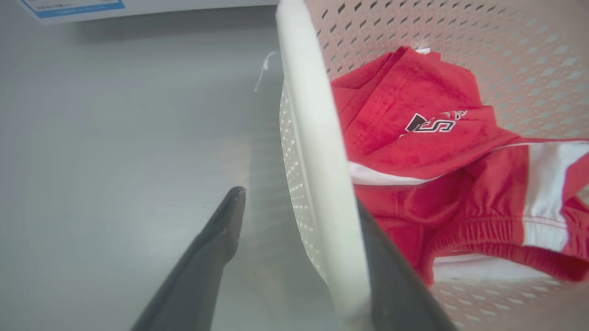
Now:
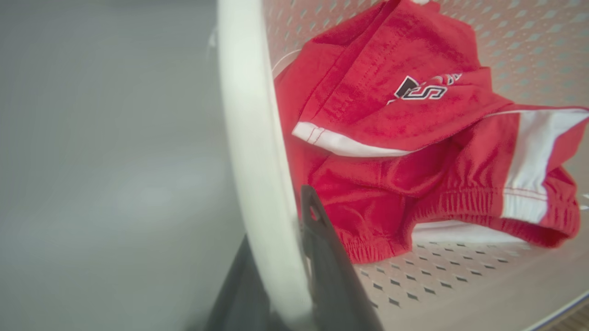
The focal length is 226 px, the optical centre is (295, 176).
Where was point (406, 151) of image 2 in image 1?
[421, 180]
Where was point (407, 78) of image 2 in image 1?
[416, 115]
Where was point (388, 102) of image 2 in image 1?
[400, 136]
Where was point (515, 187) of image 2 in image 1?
[534, 215]
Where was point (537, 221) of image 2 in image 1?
[560, 249]
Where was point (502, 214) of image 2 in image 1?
[524, 242]
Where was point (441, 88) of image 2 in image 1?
[450, 122]
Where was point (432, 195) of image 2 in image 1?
[450, 224]
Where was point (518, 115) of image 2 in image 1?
[527, 147]
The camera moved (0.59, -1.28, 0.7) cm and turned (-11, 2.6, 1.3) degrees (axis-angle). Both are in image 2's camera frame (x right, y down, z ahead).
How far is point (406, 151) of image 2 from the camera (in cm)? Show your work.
Same point in image 1: (421, 180)
Lens distortion: small
With the camera's turn undone = (421, 180) rotated by (11, -2.6, -1.3) degrees = (409, 134)
Disparity in y = 134 − 151 = -17 px
Pixels from centre = 134 − 176 = -42 px
Depth = (focal length × move down − pixels from centre × move ahead) / disparity = (226 × (-1.28) − (-42) × 0.7) / (-17) = (-289.28 − (-29.4)) / (-17) = -259.88 / (-17) = 15.3 cm
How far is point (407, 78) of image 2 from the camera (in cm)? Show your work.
Same point in image 1: (416, 115)
Lens distortion: small
With the camera's turn undone = (416, 115) rotated by (11, -2.6, -1.3) degrees = (410, 65)
Disparity in y = 65 − 78 = -13 px
Pixels from centre = 65 − 176 = -111 px
Depth = (focal length × move down − pixels from centre × move ahead) / disparity = (226 × (-1.28) − (-111) × 0.7) / (-13) = (-289.28 − (-77.7)) / (-13) = -211.58 / (-13) = 16.3 cm
